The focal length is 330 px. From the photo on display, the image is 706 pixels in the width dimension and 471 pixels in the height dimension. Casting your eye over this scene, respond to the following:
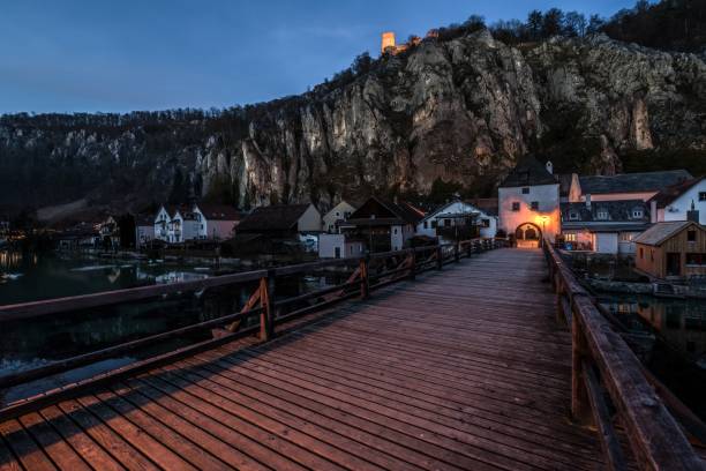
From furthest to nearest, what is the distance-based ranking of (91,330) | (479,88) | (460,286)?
(479,88)
(91,330)
(460,286)

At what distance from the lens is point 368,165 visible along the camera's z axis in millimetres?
78062

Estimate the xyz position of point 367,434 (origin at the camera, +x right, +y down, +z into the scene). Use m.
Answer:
(0.12, 1.64, 2.75)

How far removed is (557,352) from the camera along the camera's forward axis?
14.8ft

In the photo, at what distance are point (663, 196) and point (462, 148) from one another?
39.9 meters

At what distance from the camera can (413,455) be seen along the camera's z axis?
249 cm

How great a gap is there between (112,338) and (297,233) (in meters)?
34.4

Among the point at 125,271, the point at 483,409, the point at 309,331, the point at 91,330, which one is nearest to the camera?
the point at 483,409

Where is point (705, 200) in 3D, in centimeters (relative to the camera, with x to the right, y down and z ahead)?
(3479, -347, 3303)

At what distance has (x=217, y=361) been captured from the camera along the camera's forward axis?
431 cm

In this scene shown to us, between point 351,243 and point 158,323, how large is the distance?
24.1 m

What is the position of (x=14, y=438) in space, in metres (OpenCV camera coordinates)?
(-2.74, 1.64, 2.71)

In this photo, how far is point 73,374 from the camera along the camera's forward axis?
12.7 meters

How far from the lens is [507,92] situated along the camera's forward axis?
75.2 m

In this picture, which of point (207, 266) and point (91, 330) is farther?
point (207, 266)

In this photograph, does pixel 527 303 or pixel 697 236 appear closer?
pixel 527 303

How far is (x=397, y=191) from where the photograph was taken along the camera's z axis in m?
74.2

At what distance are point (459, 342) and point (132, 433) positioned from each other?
4086mm

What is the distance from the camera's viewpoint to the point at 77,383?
11.3 ft

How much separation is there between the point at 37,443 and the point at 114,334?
1902 centimetres

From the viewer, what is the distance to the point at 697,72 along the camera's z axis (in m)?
71.2

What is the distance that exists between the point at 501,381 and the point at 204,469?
2991mm
